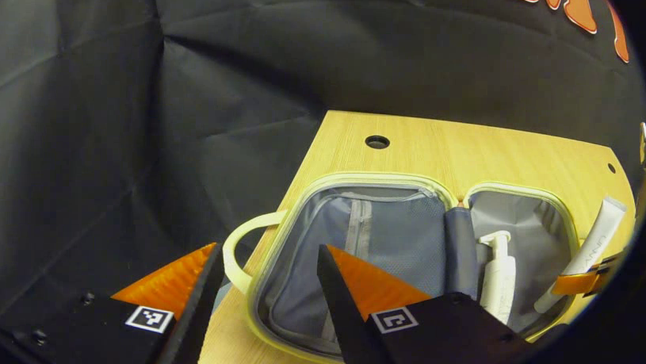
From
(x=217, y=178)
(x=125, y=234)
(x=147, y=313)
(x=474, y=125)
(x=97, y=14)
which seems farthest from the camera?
(x=217, y=178)

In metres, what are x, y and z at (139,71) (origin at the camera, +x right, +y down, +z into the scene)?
(-0.428, -0.290, 0.431)

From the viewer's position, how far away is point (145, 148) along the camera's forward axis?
0.519 metres

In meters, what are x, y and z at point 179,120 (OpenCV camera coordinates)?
(-0.379, -0.181, 0.578)

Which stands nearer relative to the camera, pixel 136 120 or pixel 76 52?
pixel 76 52

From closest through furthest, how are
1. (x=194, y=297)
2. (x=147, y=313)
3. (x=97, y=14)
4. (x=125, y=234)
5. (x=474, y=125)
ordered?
1. (x=147, y=313)
2. (x=194, y=297)
3. (x=97, y=14)
4. (x=125, y=234)
5. (x=474, y=125)

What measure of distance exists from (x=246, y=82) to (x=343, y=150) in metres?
0.329

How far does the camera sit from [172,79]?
51.2 centimetres

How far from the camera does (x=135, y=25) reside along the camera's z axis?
363mm

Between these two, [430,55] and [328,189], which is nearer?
[328,189]

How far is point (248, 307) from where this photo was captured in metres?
0.226

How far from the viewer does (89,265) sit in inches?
16.03

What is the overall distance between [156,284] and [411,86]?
63.3 cm

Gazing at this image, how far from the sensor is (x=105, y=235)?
451 mm

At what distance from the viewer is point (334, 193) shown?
15.59 inches

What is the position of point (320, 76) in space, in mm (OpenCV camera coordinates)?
(3, -297, 586)

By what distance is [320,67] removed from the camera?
0.560 meters

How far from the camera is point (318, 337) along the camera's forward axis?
225 millimetres

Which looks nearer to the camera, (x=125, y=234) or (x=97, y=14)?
(x=97, y=14)

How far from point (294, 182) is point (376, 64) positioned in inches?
14.17

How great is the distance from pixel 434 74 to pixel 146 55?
2.312ft

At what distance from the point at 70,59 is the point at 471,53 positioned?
34.21 inches

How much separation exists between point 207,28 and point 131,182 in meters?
0.485
